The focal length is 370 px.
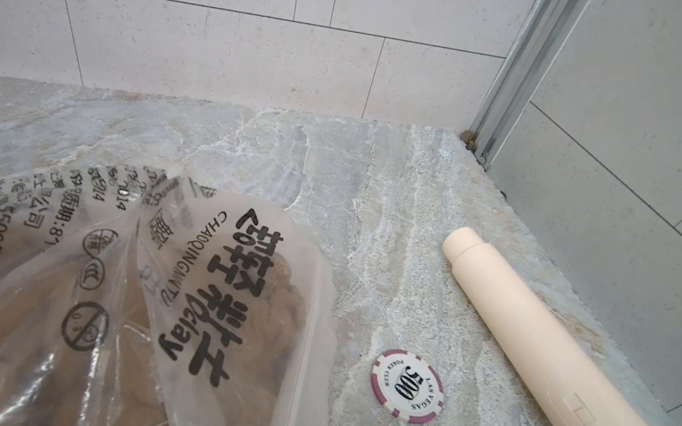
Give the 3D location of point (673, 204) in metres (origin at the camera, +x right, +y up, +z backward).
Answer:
(0.252, 0.001, -0.333)

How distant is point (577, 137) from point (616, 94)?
0.042 m

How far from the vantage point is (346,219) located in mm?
302

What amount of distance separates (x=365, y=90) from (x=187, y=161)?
23.7cm

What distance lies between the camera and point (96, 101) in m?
0.340

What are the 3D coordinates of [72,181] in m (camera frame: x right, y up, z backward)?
(-0.104, 0.012, -0.133)

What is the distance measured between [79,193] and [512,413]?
238 mm

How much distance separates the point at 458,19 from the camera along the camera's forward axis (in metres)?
0.446

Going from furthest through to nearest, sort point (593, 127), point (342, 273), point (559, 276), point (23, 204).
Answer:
point (593, 127), point (559, 276), point (342, 273), point (23, 204)

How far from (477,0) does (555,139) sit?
0.510 ft

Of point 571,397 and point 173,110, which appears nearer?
point 571,397

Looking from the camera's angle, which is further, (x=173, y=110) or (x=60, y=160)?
(x=173, y=110)

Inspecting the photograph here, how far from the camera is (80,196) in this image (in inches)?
5.12

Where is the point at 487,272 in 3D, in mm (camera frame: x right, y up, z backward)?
(93, -39, -255)

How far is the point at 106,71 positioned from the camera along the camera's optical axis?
37.9 cm

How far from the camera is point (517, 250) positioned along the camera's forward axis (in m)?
0.331

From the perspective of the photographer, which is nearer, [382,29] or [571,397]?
[571,397]

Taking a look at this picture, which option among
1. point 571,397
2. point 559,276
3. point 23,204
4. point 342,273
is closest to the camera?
point 23,204

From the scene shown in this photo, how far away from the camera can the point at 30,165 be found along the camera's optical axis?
252 mm

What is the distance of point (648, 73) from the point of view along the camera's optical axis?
369 millimetres

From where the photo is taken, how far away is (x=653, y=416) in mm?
237

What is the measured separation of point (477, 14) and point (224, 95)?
27.9 centimetres

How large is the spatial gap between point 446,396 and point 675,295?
228 millimetres
